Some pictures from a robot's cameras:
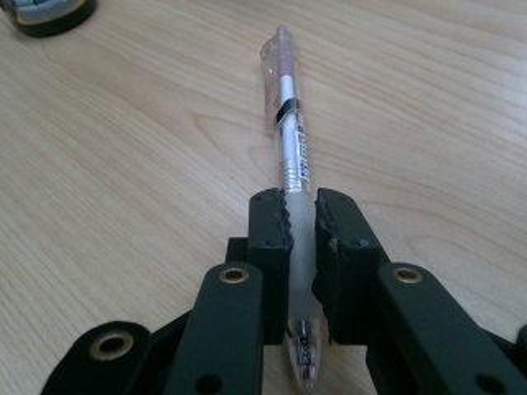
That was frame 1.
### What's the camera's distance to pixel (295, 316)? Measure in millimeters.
Looks like 84 millimetres.

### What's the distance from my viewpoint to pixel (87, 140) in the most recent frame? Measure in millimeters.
Looks like 153 millimetres.

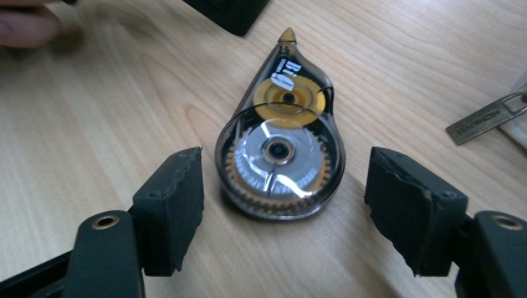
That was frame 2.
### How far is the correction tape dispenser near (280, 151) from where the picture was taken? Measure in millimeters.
It's roughly 101 millimetres from the lens.

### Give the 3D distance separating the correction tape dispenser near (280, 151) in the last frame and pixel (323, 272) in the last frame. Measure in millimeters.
I get 45 millimetres.

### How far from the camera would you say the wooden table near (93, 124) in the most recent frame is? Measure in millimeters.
The depth is 128 millimetres.

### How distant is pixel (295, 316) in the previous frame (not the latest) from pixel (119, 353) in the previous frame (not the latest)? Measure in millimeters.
About 42 millimetres apart.

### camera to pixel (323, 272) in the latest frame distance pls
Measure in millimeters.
That's 93 millimetres.

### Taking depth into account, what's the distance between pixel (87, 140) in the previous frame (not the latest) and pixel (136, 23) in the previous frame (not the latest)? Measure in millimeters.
About 84 millimetres.

